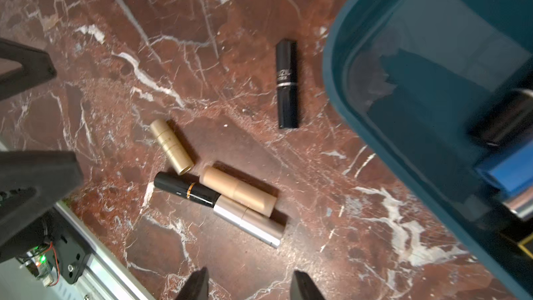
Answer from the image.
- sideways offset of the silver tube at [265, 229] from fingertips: right by 1.6 cm
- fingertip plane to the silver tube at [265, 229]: 10.4 cm
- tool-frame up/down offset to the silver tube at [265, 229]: down by 7.4 cm
